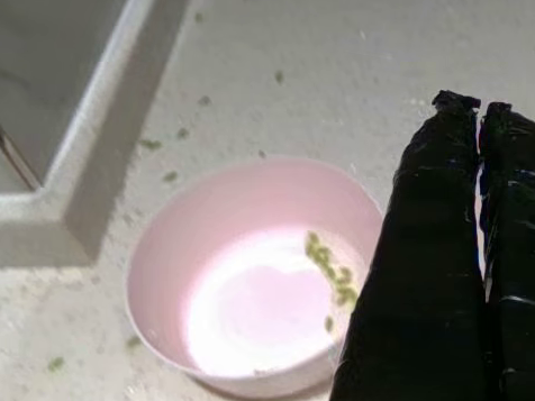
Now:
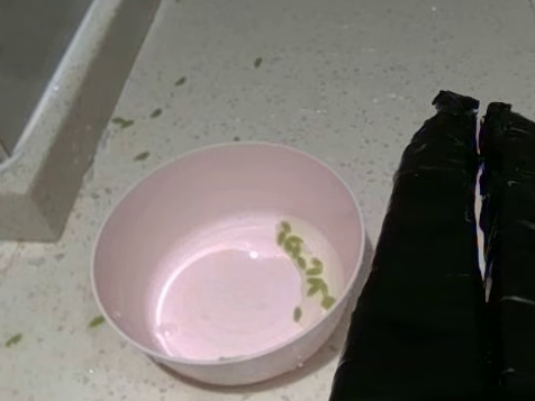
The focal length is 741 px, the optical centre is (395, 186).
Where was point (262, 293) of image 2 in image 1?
[294, 306]
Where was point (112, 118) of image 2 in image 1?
[140, 141]
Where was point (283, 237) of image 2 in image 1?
[312, 249]
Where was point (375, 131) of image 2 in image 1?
[398, 138]
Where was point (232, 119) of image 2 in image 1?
[255, 135]
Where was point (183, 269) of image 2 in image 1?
[215, 285]
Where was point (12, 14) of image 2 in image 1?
[37, 47]
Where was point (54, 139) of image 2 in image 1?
[84, 166]
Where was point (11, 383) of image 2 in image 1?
out of view
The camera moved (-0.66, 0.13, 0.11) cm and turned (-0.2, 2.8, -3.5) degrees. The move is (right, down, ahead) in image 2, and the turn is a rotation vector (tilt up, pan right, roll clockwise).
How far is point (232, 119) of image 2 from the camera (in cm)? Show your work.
Same point in image 1: (255, 135)
Lens distortion: small
Corrected for the turn = (255, 135) rotated by (0.2, -2.8, 3.5) degrees = (221, 122)
Parallax in x = 221 - 232 = -11 px
Pixels from centre = 221 - 395 = -174 px
Depth = (focal length * move right - pixels from centre * move ahead) / parallax = (741 * (-0.66) - (-174) * 0.11) / (-11) = (-489.06 - (-19.14)) / (-11) = -469.92 / (-11) = 42.7 cm
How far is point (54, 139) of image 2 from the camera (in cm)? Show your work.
Same point in image 1: (84, 166)
Lens distortion: small
Corrected for the turn = (84, 166) rotated by (0.2, -2.8, 3.5) degrees = (42, 142)
Parallax in x = 42 - 54 = -12 px
Pixels from centre = 42 - 395 = -353 px
Depth = (focal length * move right - pixels from centre * move ahead) / parallax = (741 * (-0.66) - (-353) * 0.11) / (-12) = (-489.06 - (-38.83)) / (-12) = -450.23 / (-12) = 37.5 cm
